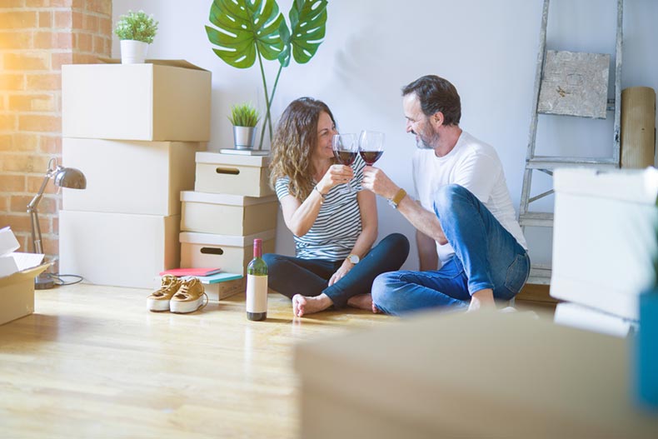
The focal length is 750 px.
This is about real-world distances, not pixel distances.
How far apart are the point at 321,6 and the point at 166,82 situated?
833 millimetres

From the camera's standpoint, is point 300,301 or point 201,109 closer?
point 300,301

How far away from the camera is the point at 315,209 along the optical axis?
10.3 feet

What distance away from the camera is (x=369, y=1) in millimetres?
3732

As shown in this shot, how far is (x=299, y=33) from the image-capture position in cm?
367

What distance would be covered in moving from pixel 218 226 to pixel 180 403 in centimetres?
164

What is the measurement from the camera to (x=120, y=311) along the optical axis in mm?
3117

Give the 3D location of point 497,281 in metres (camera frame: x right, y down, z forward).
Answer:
(0.64, 0.23, 2.86)

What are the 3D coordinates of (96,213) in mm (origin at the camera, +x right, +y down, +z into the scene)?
(-1133, -28, 3648)

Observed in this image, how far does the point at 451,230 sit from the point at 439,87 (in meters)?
0.64

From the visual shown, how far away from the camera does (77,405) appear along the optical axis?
1989 millimetres

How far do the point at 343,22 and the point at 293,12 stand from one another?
0.29m

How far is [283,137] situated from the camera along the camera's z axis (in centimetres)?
333

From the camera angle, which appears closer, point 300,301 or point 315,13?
point 300,301

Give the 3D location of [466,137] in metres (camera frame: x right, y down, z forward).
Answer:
(0.56, -0.33, 3.04)

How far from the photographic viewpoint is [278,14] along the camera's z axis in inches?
149

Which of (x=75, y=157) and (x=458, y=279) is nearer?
(x=458, y=279)

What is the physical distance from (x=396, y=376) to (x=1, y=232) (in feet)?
8.02

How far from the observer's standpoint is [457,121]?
308 cm

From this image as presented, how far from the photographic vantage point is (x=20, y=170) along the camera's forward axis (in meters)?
3.96

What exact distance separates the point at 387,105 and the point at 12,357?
2.13 m
